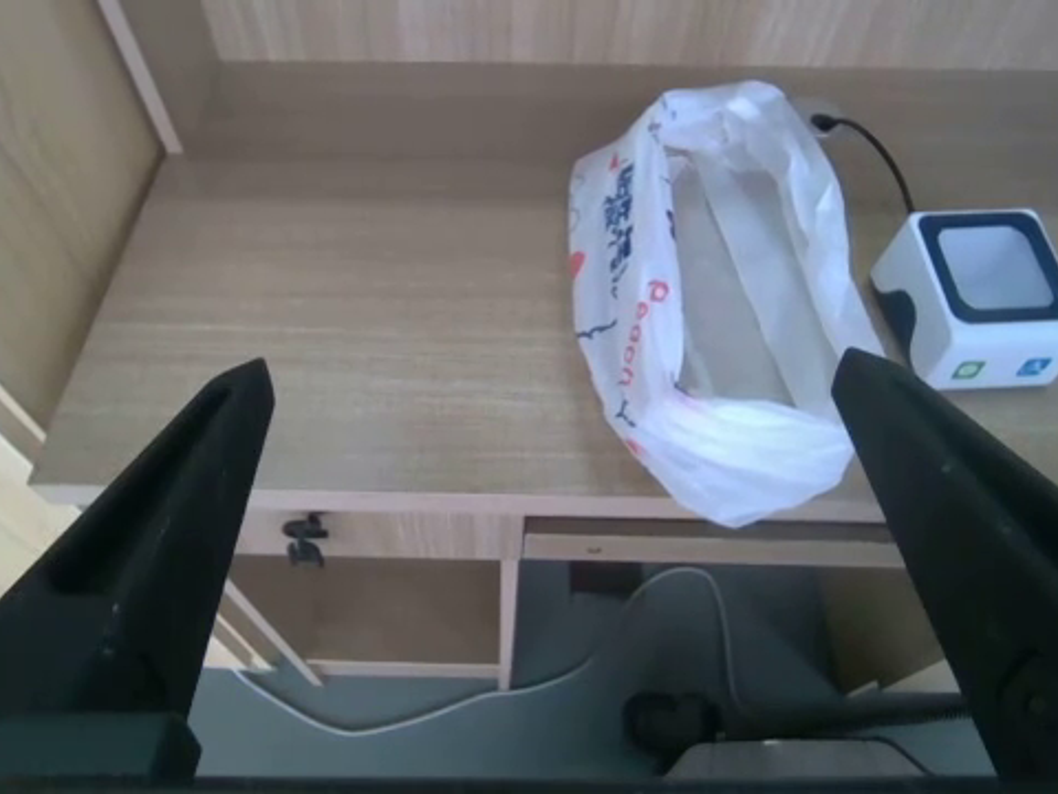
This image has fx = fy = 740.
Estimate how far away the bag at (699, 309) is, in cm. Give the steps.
True span ≈ 18.4 cm
Edge pixels: (580, 340), (847, 272)
Span in pixels = √((847 - 580)² + (340 - 272)²) = 276 px
Depth = focal length · true span / span in pixels = 740 · 18.4 / 276 = 49.3 cm
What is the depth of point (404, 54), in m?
0.685
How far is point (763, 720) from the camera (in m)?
1.005
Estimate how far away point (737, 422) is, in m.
0.373
